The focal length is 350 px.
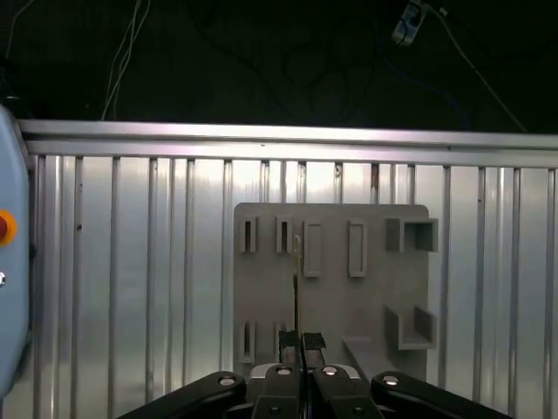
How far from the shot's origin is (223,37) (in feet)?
3.94

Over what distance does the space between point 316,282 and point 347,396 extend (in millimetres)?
272

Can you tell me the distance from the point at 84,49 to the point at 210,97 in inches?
18.68

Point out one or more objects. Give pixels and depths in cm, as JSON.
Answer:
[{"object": "fixture plate", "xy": [340, 301], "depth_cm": 36.5}]

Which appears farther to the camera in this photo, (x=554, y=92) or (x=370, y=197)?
(x=554, y=92)

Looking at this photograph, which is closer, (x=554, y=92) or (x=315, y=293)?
(x=315, y=293)

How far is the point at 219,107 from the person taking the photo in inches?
47.19

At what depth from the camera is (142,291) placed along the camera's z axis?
0.37 meters

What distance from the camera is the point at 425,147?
0.38 meters

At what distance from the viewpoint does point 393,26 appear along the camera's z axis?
3.985 feet

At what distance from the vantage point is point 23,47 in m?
1.19

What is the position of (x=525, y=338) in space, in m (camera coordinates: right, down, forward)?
(0.275, 0.137, 0.378)

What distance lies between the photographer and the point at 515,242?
1.243ft

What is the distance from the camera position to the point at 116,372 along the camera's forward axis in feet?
1.20

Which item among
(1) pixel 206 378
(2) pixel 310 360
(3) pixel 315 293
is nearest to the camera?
(1) pixel 206 378

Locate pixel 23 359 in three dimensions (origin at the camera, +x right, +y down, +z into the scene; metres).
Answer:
(-0.270, 0.154, 0.364)

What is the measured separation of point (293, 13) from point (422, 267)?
1.14m

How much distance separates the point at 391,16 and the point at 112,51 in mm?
987
